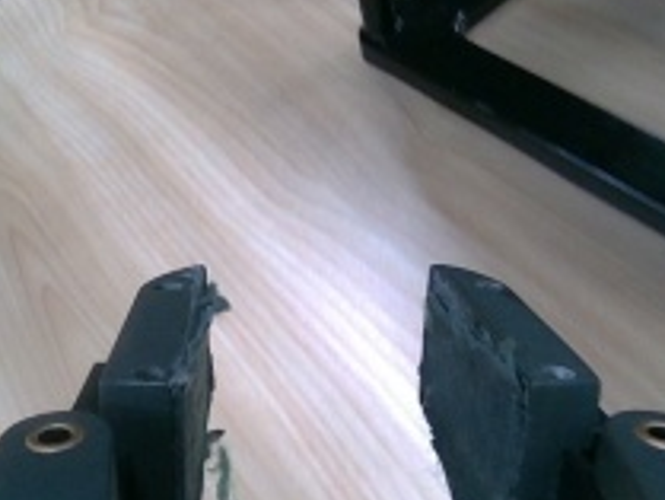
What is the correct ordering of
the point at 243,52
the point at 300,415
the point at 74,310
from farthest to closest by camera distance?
the point at 243,52 → the point at 74,310 → the point at 300,415

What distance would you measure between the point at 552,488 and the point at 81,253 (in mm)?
286

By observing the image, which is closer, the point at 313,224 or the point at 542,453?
the point at 542,453

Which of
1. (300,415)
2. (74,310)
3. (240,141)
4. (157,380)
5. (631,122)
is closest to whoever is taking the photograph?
(157,380)

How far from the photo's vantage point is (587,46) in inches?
12.70

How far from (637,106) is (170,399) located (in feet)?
0.909

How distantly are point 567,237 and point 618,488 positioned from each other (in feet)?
0.708

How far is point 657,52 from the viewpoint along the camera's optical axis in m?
0.311

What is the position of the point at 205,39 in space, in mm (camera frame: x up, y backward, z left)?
(118, -391, 73)

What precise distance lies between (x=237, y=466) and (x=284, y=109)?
178mm

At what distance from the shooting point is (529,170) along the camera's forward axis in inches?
11.54

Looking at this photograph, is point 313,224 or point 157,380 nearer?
point 157,380

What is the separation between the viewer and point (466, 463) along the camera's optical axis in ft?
0.293

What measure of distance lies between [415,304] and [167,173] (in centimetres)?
14.6

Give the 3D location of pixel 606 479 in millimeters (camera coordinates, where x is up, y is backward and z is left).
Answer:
(-23, -71, -27)

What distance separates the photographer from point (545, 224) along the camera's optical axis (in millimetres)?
278

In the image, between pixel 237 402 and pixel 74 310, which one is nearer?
pixel 237 402

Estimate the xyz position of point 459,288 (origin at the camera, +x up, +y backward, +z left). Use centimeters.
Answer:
(-0.5, -9.6, -1.7)

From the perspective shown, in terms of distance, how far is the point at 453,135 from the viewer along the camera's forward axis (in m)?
0.313

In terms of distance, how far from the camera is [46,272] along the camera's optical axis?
12.65 inches

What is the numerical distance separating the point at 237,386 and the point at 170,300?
182 mm

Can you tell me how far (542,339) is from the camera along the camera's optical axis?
8.3cm

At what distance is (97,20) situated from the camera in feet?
1.404
